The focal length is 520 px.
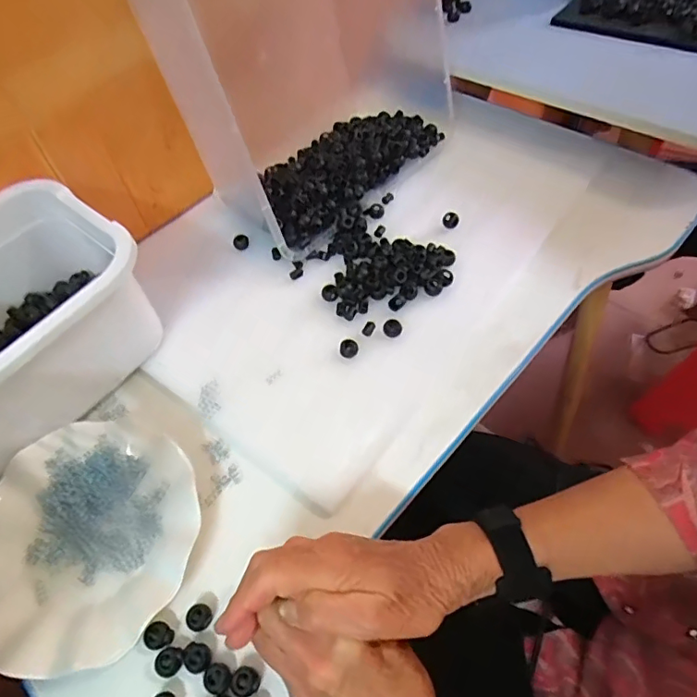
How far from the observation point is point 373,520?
407mm

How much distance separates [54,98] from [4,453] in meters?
0.36

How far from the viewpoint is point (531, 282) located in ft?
1.76

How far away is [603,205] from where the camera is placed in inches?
23.59

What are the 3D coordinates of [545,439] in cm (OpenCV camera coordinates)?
(39.6, 18.3, 104.8)

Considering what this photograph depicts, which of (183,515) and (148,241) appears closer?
(183,515)

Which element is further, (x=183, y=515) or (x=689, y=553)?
(x=183, y=515)

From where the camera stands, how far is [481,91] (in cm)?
71.3

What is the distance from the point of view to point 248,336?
51.1 cm

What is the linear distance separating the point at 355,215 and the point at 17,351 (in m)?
0.36

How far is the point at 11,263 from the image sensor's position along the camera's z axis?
0.52 meters

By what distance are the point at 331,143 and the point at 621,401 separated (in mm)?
1002

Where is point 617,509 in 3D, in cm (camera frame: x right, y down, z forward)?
(16.5, 9.9, 32.0)

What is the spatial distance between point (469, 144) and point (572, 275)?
22.9 centimetres

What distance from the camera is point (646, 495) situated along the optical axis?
319mm

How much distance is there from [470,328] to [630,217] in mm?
247

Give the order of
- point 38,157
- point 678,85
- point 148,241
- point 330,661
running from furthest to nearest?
point 678,85
point 148,241
point 38,157
point 330,661

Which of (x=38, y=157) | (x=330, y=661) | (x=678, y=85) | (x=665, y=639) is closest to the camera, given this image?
(x=330, y=661)

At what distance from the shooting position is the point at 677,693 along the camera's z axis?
310 millimetres

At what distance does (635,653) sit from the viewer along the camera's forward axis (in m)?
0.37

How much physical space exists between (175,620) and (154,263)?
0.38m

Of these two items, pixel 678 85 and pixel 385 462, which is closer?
pixel 385 462

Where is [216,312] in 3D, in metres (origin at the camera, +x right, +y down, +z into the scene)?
(-0.135, -0.037, 0.536)
